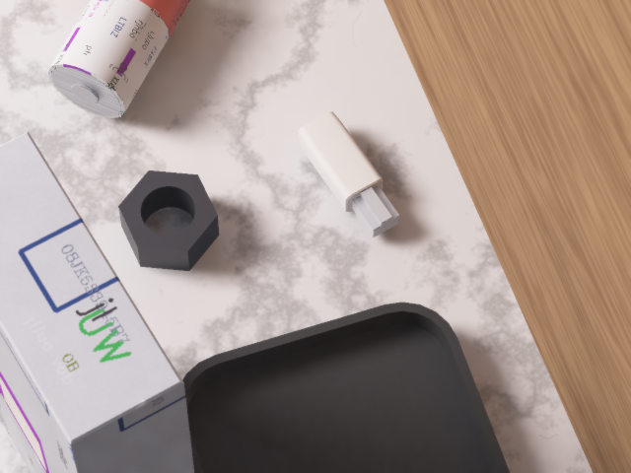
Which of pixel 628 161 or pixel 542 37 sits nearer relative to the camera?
pixel 628 161

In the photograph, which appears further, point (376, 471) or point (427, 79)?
point (427, 79)

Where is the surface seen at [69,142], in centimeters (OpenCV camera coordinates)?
(-9.4, -3.6, 87.5)

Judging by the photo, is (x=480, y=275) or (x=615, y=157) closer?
(x=615, y=157)

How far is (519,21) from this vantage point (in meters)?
0.727

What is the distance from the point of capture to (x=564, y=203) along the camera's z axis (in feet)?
2.435

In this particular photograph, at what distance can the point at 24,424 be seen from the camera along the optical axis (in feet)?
2.447

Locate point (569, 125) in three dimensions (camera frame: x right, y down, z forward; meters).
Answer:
(0.079, -0.034, 0.709)

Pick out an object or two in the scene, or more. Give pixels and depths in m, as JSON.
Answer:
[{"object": "nut", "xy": [162, 196], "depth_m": 0.854}, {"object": "battery", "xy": [112, 52], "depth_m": 0.856}]

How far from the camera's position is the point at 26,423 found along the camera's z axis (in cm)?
73.8

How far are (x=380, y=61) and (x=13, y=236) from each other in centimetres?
25.4

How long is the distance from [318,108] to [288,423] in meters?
0.132

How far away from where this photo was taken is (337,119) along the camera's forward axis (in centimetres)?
86.5

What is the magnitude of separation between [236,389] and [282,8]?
0.541 ft

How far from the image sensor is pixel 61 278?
66.9cm

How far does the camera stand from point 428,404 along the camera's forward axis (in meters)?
0.824

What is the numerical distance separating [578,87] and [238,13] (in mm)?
244

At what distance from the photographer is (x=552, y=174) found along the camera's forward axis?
745mm
